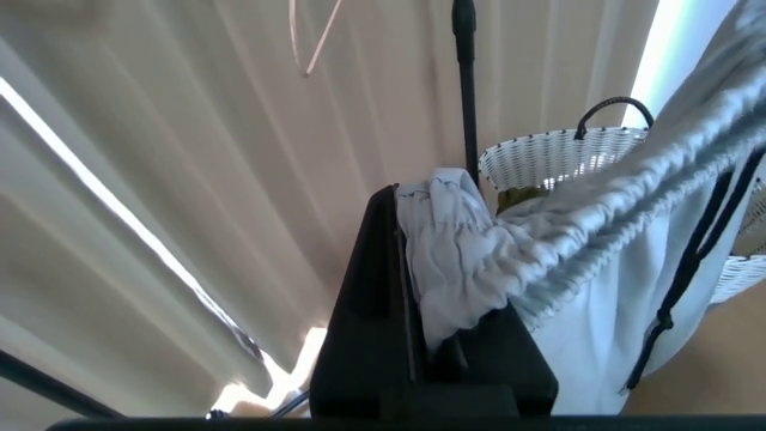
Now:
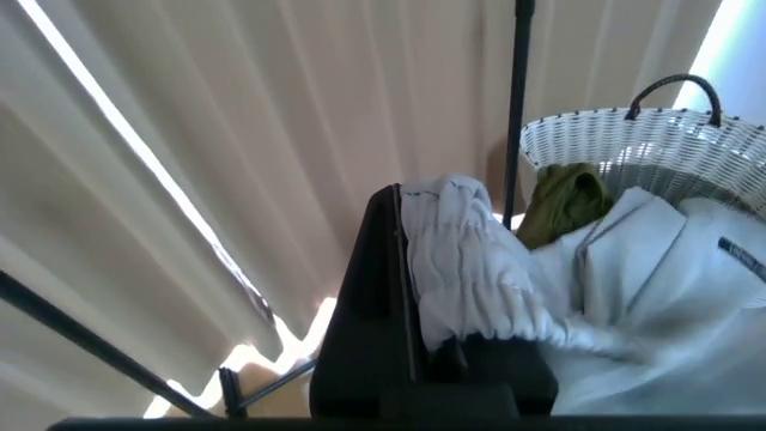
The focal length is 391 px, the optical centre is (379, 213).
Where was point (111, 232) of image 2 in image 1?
[94, 288]
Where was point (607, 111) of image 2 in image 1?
[558, 133]
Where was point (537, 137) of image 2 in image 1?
[497, 160]
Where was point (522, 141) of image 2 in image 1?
[482, 167]
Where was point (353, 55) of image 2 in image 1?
[316, 103]
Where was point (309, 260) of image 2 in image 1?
[291, 294]
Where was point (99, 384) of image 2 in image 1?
out of view
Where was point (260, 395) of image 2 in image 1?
out of view
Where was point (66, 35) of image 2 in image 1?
[42, 113]
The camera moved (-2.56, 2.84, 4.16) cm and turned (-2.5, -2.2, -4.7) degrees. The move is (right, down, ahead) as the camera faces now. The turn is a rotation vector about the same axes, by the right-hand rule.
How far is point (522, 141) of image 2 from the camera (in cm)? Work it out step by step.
Same point in image 1: (482, 167)
Lens distortion: small
Corrected for the turn = (482, 167) rotated by (2.5, 2.2, 4.7) degrees = (503, 158)
Shift in x = 503 - 522 = -19 px
Pixels from centre = 503 - 379 = 124 px
Depth = (focal length × move right - pixels from centre × move ahead) / shift = (391 × (-2.56) - 124 × 4.16) / (-19) = (-1000.96 - 515.84) / (-19) = -1516.8 / (-19) = 79.8 cm
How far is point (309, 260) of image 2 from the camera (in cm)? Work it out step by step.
Same point in image 1: (291, 294)
Lens distortion: small
Corrected for the turn = (291, 294) rotated by (2.5, 2.2, 4.7) degrees = (302, 269)
Shift in y = 269 - 260 = 9 px, too small to triangulate
Depth ≈ 93.0 cm
